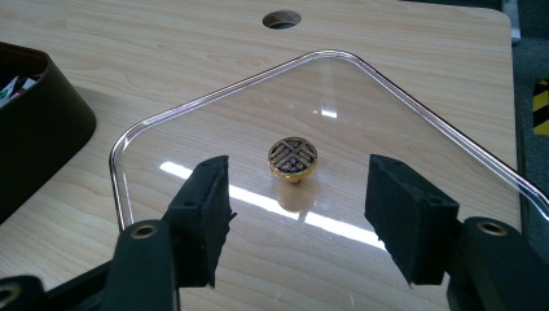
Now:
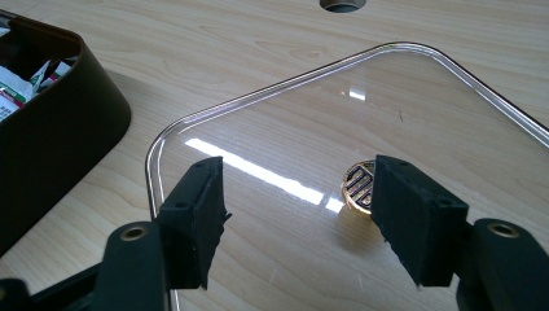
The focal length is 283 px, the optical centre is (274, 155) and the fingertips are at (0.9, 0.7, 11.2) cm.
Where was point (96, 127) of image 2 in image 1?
[63, 131]
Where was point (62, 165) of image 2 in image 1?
[32, 164]
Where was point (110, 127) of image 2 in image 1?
[77, 132]
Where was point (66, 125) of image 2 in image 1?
[35, 128]
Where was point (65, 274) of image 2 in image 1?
[39, 256]
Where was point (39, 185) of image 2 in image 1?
[11, 182]
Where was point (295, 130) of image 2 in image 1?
[239, 123]
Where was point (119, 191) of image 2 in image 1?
[87, 184]
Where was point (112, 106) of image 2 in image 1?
[77, 114]
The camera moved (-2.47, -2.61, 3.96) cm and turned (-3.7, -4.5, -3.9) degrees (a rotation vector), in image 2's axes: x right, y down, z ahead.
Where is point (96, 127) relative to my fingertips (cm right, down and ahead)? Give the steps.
Match in image 1: (63, 131)
Lens distortion: small
Corrected for the turn = (63, 131) rotated by (3.7, 4.5, 3.9) degrees = (97, 101)
Parallax in y = 101 − 127 = -26 px
Pixels from centre = 101 − 155 = -54 px
Depth = (focal length × move down − pixels from centre × move ahead) / parallax = (283 × (-2.61) − (-54) × 3.96) / (-26) = (-738.63 − (-213.84)) / (-26) = -524.79 / (-26) = 20.2 cm
Right of the camera = (x − centre x) × depth / focal length = (96 − 274) × 20.2 / 283 = -12.7 cm
Down from the camera = (y − centre y) × depth / focal length = (127 − 155) × 20.2 / 283 = -2.0 cm
Offset = (right, down, depth) − fingertips = (-12.7, -2.0, 20.2) − (0.9, 0.7, 11.2) = (-13.6, -2.7, 9.0) cm
Would closing now pinch that exact spot? no
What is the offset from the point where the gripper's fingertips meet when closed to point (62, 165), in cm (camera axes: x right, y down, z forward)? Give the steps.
Match in image 1: (32, 164)
Lens distortion: small
Corrected for the turn = (32, 164) rotated by (3.7, 4.5, 3.9) degrees = (68, 131)
Parallax in y = 131 − 165 = -34 px
Pixels from centre = 131 − 155 = -24 px
Depth = (focal length × move down − pixels from centre × move ahead) / parallax = (283 × (-2.61) − (-24) × 3.96) / (-34) = (-738.63 − (-95.04)) / (-34) = -643.59 / (-34) = 18.9 cm
Right of the camera = (x − centre x) × depth / focal length = (62 − 274) × 18.9 / 283 = -14.2 cm
Down from the camera = (y − centre y) × depth / focal length = (165 − 155) × 18.9 / 283 = 0.7 cm
Offset = (right, down, depth) − fingertips = (-14.2, 0.7, 18.9) − (0.9, 0.7, 11.2) = (-15.1, 0.0, 7.7) cm
Would closing now pinch that exact spot? no
